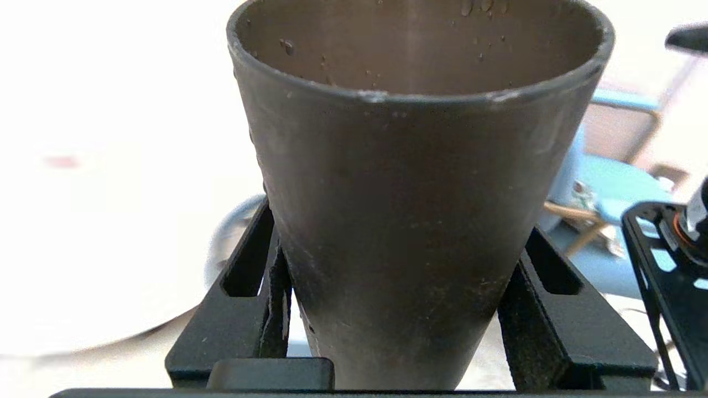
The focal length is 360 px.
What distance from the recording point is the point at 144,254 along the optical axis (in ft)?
0.612

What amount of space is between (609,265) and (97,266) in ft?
2.935

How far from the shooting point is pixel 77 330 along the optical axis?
20.2cm

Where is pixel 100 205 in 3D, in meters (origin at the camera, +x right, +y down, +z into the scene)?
(-0.112, 0.000, 0.160)

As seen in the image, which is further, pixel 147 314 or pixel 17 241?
pixel 147 314

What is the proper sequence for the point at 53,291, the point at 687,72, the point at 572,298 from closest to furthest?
the point at 572,298 < the point at 53,291 < the point at 687,72

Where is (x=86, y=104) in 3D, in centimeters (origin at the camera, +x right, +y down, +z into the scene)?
(-10.0, -3.8, 13.4)

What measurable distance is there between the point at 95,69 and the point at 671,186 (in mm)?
1531

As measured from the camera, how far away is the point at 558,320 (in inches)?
2.88

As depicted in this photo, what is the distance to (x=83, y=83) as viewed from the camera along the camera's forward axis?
0.130 m

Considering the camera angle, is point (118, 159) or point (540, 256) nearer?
point (540, 256)

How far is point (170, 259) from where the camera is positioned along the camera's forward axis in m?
0.199

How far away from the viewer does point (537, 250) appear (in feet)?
0.319

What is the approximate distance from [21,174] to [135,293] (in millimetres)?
86

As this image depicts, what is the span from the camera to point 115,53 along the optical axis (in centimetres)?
13.2

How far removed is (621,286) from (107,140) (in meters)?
0.943

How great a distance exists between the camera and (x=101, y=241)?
0.558 feet

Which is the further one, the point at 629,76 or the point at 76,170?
the point at 629,76

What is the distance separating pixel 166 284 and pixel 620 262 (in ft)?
2.899

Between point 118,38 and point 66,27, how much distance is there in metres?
0.015

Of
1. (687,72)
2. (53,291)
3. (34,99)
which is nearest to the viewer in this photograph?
(34,99)

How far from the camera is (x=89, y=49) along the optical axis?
0.126m

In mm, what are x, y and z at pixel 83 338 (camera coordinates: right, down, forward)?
(-156, 78, 208)
